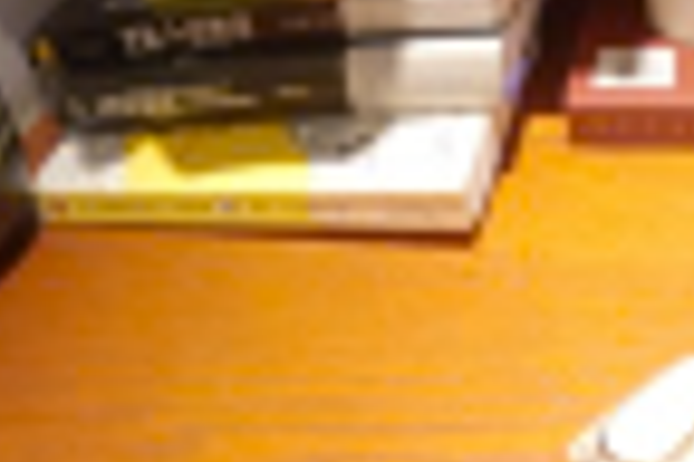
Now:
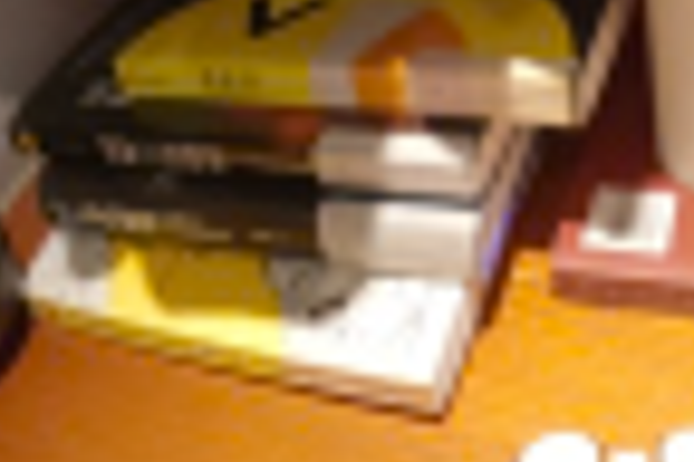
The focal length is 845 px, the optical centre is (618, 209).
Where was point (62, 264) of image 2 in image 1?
[73, 162]
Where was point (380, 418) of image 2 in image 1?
[410, 249]
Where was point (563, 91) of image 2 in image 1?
out of view
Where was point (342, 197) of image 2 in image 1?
[368, 42]
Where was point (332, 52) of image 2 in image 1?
out of view
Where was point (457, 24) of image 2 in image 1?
out of view
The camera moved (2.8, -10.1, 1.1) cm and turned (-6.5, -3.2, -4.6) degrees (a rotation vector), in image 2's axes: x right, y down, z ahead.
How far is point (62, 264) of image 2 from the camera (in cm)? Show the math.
Same point in image 1: (73, 162)
Lens distortion: too large to triangulate
Depth ≈ 31.9 cm
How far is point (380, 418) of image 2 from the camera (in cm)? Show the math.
Same point in image 1: (410, 249)
Lens distortion: too large to triangulate
Depth ≈ 29.4 cm
